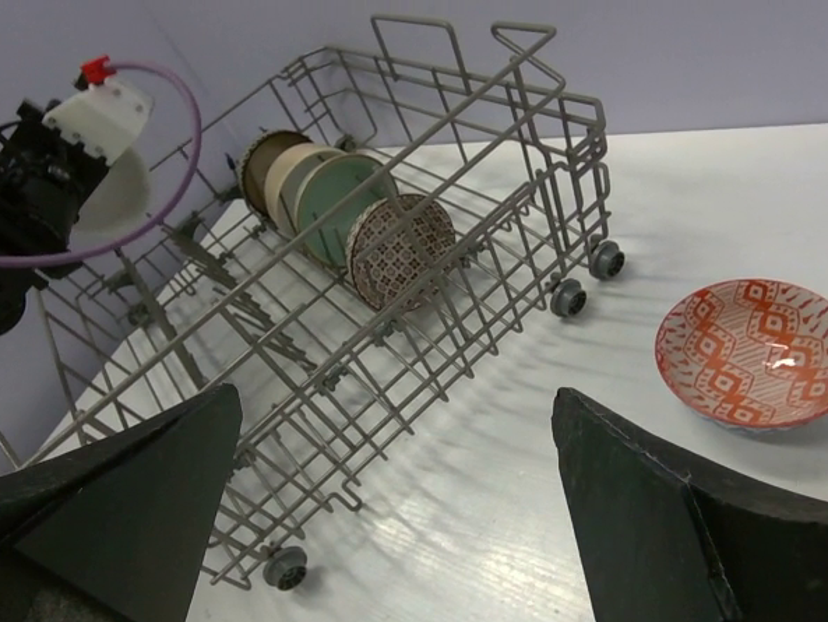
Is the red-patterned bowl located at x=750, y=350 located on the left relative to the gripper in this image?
No.
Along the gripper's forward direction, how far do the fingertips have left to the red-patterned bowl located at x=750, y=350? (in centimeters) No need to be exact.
17
